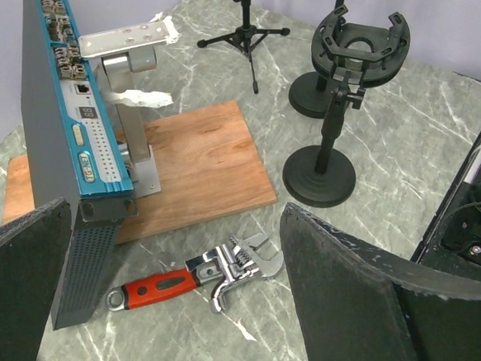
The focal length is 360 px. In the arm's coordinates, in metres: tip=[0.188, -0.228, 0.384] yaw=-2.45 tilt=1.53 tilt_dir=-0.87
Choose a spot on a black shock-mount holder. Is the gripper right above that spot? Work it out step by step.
Black shock-mount holder: pixel (318, 168)
Spot straight below the gripper: (221, 357)
Offset right in the image ≈ 0.158 m
Offset up in the image ≈ 0.249 m
Image right, in the arm's axes = (cos(yaw), sin(yaw)) = (cos(-2.45), sin(-2.45)) = (-0.770, -0.638)
Image up, in the arm's axes = (-sin(yaw), cos(yaw)) = (0.638, -0.770)
Move = offset right * image right + offset up * image up = 0.158 * (-0.770, -0.638) + 0.249 * (0.638, -0.770) = (0.037, -0.293) m
New position = tip + move = (0.188, -0.228) + (0.037, -0.293) = (0.225, -0.521) m
Distance to move = sqrt(0.037^2 + (-0.293)^2) = 0.295 m
Lined up (within 0.02 m)? 0.295 >= 0.02, so no
